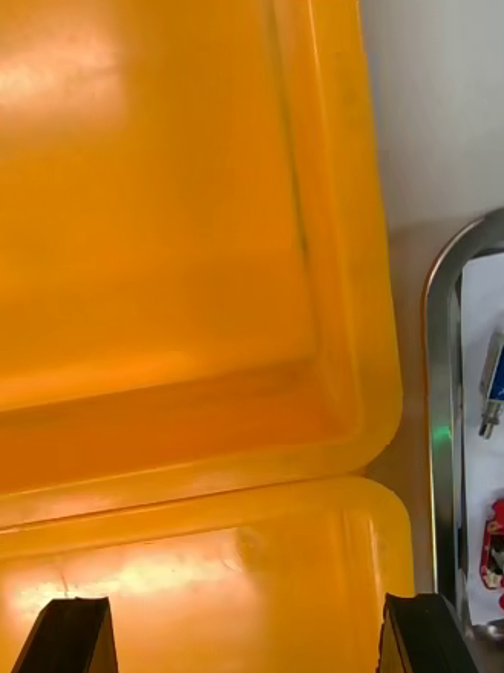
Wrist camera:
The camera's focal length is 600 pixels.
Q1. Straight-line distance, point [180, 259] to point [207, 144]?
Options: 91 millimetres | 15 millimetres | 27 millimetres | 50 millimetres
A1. 50 millimetres

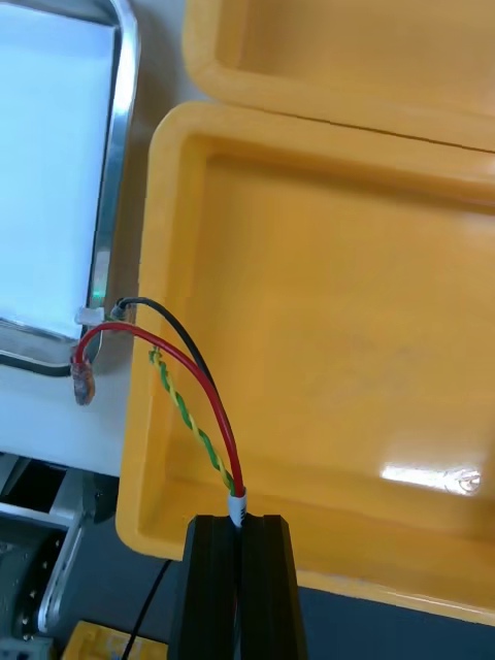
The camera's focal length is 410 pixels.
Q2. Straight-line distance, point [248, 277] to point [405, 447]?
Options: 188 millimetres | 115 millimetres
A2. 188 millimetres

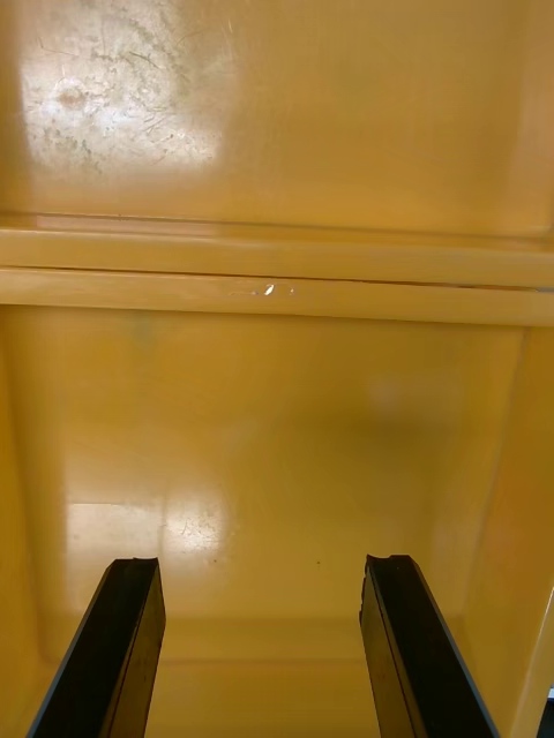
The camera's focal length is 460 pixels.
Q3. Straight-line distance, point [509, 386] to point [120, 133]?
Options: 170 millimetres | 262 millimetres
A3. 262 millimetres

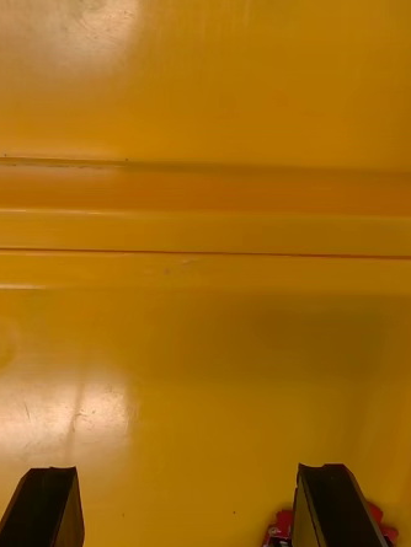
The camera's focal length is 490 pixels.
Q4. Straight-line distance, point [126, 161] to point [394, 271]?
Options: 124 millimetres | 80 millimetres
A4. 124 millimetres

